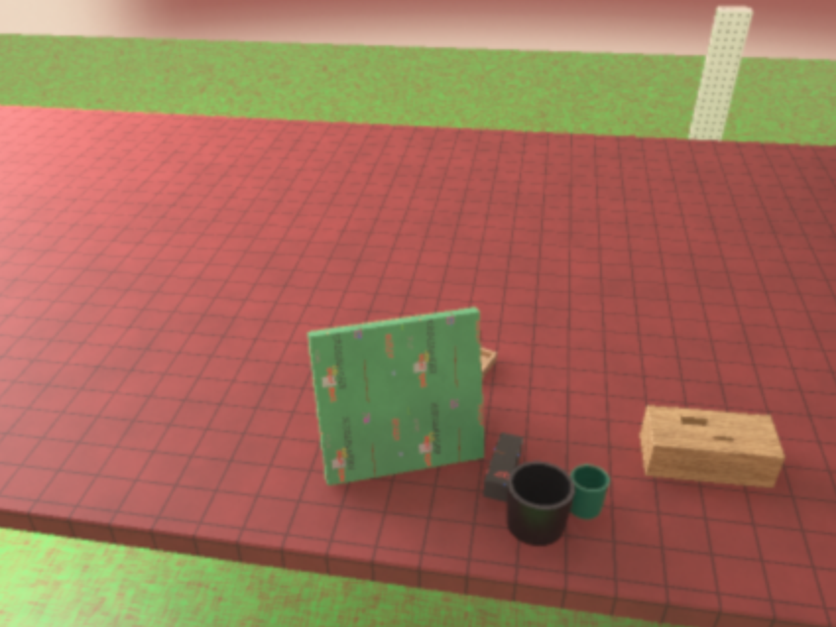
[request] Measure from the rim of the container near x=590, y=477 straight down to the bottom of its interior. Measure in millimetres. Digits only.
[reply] 33
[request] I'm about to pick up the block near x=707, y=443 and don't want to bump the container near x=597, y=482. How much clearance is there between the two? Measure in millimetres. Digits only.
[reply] 60
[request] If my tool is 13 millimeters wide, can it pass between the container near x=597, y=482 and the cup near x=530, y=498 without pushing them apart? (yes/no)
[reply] No
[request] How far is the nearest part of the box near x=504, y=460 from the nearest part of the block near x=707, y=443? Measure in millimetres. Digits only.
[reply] 118
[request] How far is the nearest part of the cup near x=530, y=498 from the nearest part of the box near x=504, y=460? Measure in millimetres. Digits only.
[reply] 7
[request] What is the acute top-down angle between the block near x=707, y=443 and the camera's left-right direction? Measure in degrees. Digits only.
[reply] 7
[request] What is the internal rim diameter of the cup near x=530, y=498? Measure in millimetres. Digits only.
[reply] 51
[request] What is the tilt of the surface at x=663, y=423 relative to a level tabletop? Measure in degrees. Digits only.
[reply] 0
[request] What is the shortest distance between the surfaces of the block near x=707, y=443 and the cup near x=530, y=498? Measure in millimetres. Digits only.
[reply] 101
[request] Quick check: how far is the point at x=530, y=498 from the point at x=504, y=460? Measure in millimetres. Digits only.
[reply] 43
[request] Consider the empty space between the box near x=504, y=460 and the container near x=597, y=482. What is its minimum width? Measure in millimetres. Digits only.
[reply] 52
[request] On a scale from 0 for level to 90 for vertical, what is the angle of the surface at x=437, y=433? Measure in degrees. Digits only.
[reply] 76
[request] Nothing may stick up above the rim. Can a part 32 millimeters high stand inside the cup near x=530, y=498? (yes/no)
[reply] Yes
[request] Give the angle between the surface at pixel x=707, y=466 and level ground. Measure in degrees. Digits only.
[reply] 90
